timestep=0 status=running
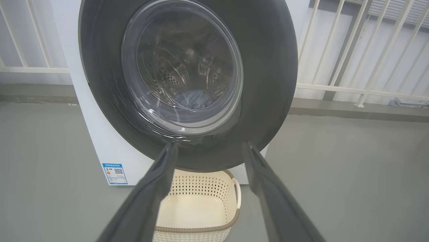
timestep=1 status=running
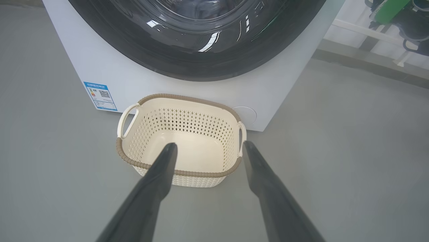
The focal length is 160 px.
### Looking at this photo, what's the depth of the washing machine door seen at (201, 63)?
About 34.6 cm.

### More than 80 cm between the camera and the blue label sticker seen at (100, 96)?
No.

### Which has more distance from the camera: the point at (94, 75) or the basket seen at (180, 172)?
The point at (94, 75).

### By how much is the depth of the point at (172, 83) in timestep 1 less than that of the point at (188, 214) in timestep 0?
11.8 cm.

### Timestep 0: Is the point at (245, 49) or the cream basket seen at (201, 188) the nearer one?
The point at (245, 49).

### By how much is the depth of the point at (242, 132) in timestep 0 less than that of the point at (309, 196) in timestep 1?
10.5 cm.

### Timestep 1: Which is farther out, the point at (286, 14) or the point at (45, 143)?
The point at (45, 143).

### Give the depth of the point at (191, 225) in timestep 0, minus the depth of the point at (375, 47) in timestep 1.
-68.7 cm.

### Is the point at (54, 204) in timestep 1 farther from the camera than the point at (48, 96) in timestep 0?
No.

